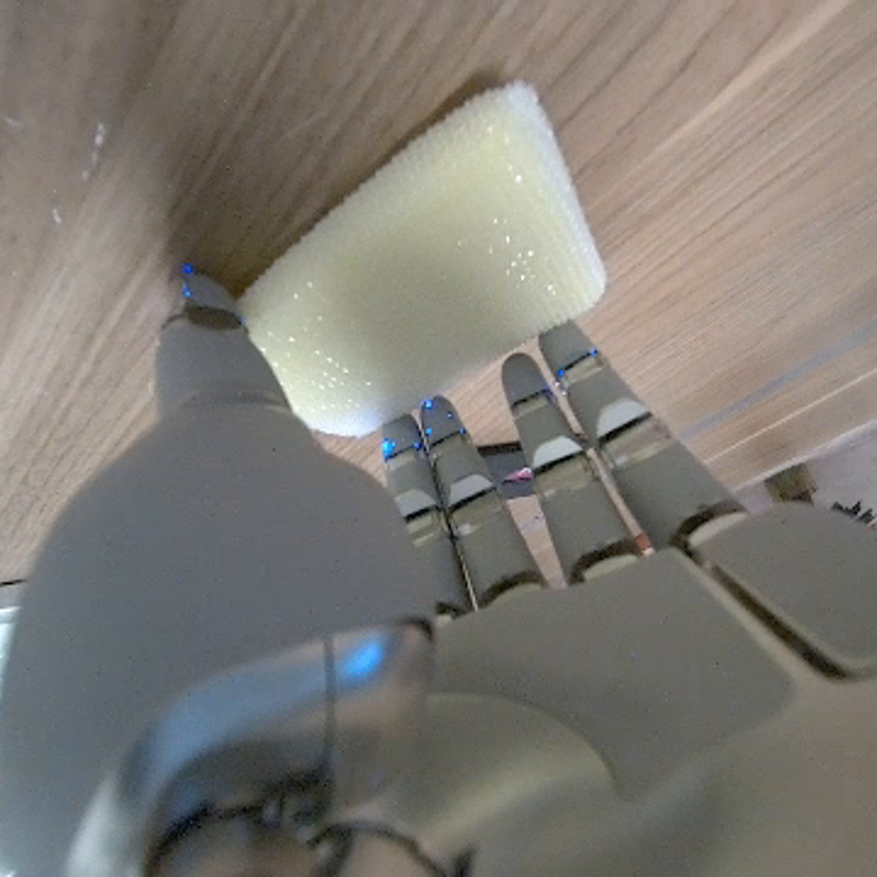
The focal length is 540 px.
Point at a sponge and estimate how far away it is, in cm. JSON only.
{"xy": [447, 264], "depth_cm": 12.4}
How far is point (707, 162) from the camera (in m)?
0.154
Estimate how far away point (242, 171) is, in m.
0.113
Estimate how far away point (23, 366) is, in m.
0.138
